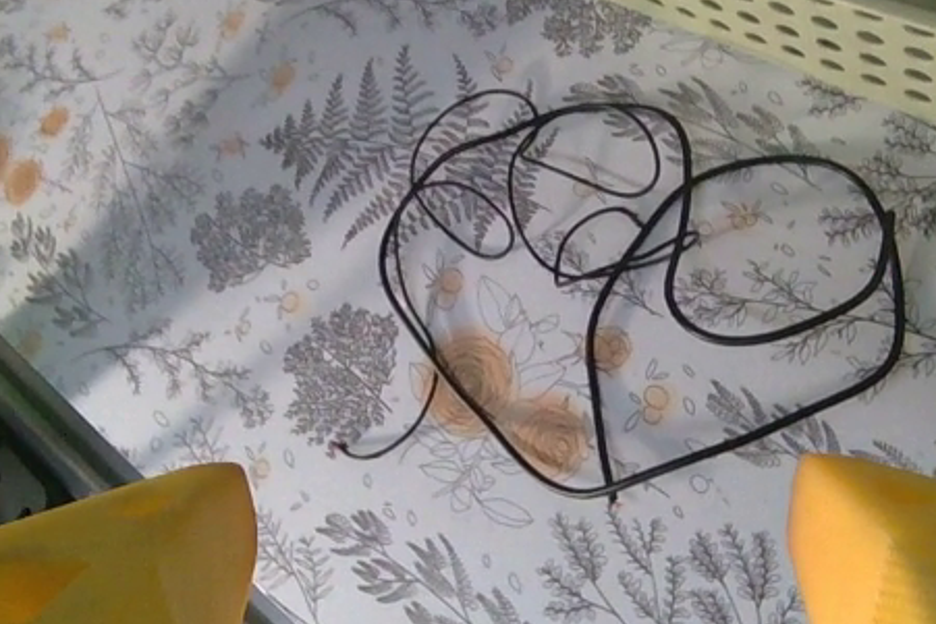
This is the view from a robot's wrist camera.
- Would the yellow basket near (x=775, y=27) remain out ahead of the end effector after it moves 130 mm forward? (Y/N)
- Y
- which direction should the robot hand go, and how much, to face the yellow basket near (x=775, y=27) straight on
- right by 90 mm, then up by 6 mm
